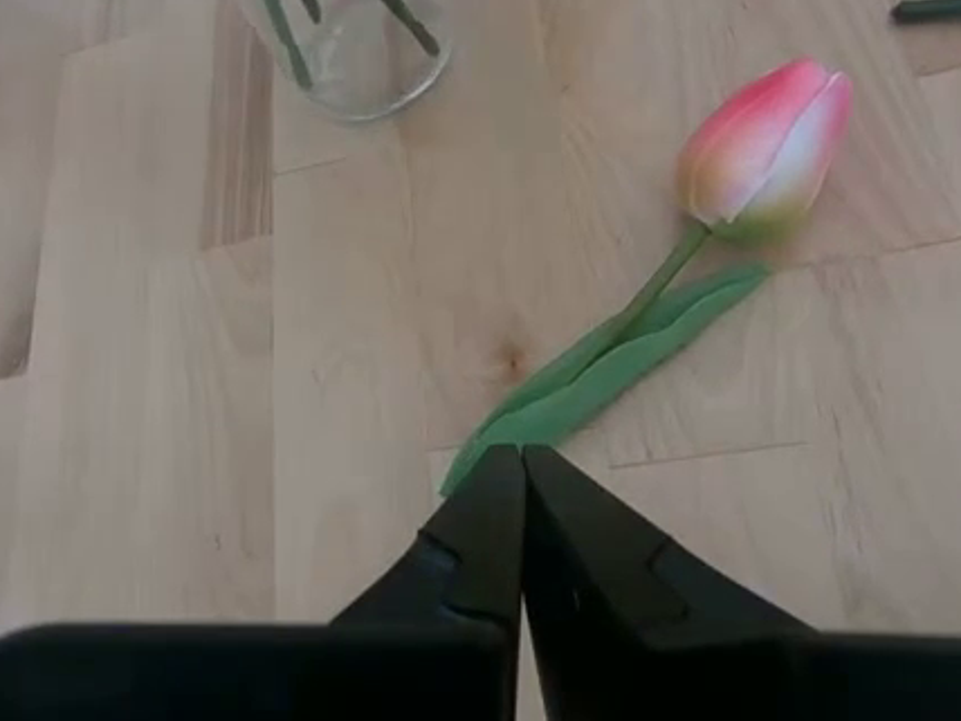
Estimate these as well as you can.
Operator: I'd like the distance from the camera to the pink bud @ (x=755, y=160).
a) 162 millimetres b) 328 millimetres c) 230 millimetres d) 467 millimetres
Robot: a) 162 millimetres
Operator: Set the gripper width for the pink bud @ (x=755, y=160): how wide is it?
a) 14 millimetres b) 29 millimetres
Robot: b) 29 millimetres
